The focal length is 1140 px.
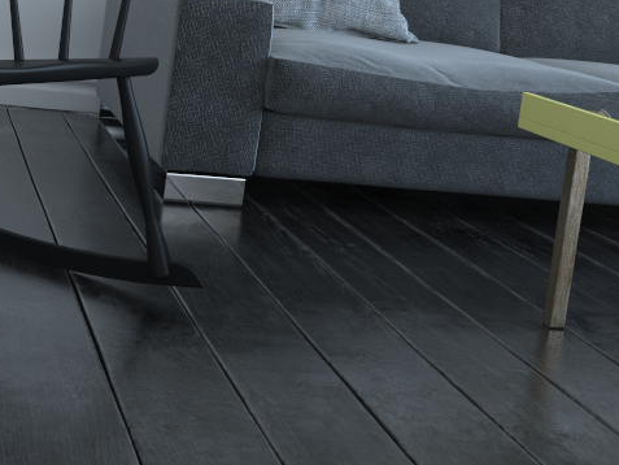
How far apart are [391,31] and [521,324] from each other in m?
1.20

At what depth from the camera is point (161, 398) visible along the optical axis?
5.10 ft

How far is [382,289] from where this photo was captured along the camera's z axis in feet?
7.25

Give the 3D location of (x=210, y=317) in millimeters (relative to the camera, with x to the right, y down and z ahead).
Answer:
(-160, 135, 1894)

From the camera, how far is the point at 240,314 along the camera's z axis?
193 cm

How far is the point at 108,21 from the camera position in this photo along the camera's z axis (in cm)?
333

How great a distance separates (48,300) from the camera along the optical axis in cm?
184

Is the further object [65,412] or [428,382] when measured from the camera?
[428,382]

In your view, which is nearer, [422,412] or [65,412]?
[65,412]

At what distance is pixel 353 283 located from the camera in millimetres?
2214

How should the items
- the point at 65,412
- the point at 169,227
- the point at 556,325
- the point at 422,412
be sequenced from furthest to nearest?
the point at 169,227 → the point at 556,325 → the point at 422,412 → the point at 65,412

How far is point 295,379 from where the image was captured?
5.57 feet

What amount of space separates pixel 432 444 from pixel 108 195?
124 cm

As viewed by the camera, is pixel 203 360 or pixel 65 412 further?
pixel 203 360

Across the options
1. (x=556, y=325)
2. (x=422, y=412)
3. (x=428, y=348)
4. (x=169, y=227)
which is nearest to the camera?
(x=422, y=412)

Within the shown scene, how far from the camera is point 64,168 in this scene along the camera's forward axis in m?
2.78

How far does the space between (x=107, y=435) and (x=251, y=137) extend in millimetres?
1273

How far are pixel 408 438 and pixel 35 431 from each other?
0.48m

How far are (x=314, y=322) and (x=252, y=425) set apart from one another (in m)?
0.45

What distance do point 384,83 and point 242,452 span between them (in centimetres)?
137

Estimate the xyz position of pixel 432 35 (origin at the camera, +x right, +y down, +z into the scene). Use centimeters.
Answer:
(37, -59, 345)

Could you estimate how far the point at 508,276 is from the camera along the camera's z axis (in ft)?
8.00

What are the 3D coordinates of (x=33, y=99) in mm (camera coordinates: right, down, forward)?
(-868, -407, 3534)
